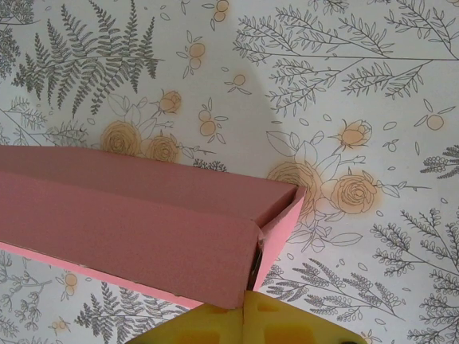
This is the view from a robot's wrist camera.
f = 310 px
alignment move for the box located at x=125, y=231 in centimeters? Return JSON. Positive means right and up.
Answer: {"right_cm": -3.6, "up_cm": 2.0}
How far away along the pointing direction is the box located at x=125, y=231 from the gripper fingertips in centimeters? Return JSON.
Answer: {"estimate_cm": 1.2}
